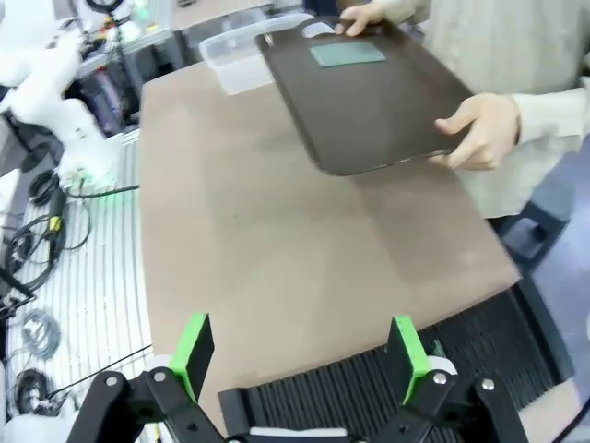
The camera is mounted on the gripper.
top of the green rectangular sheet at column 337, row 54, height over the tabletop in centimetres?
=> 18.2cm
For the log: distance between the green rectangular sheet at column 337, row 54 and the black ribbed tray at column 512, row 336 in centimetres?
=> 53.8cm
